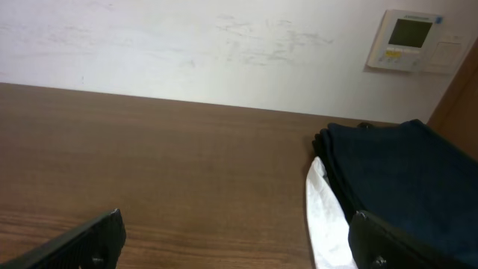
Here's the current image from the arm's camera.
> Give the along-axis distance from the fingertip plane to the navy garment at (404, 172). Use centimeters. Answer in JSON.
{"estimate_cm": 26.2}
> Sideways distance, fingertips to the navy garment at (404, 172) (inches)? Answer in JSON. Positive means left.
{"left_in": -10.7}
